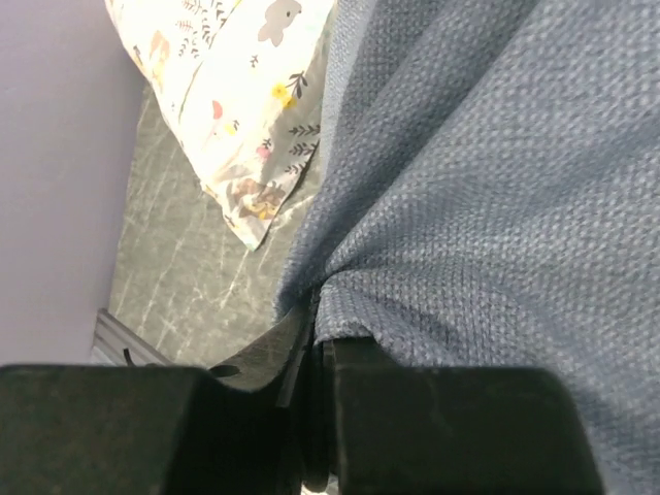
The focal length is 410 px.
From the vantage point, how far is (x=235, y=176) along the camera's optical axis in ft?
1.47

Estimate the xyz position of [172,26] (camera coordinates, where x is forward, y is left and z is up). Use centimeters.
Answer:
(45.8, 19.0, 25.1)

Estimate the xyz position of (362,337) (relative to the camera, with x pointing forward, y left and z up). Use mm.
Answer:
(94, -6, -21)

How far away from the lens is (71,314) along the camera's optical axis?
70.0 centimetres

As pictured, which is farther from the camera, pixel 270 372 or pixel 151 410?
pixel 270 372

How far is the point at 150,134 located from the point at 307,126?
1.222ft

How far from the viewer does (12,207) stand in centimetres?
60.0

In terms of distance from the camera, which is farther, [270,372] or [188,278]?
[188,278]

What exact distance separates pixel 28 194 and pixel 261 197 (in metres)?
0.41

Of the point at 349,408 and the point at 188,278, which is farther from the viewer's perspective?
the point at 188,278

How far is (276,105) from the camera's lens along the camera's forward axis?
1.303 feet

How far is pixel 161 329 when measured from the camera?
2.051 feet

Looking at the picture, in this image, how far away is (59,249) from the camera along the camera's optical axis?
66.1cm

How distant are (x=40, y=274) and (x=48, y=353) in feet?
0.47

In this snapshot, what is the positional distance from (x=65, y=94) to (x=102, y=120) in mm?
62

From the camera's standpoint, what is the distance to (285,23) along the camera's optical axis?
0.36 metres

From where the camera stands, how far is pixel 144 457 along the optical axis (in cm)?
2.9
